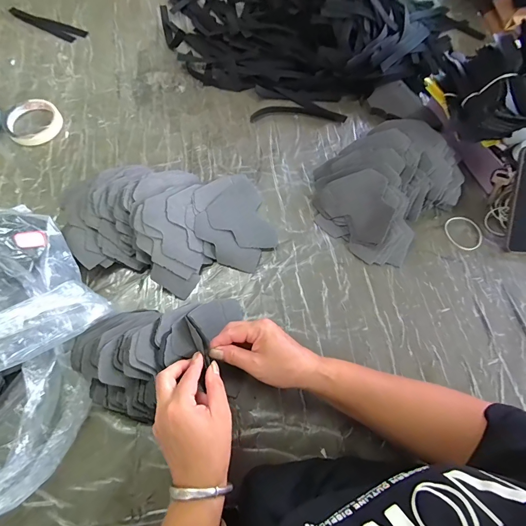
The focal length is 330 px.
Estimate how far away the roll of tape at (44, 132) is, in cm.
58.7
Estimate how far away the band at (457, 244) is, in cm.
53.3
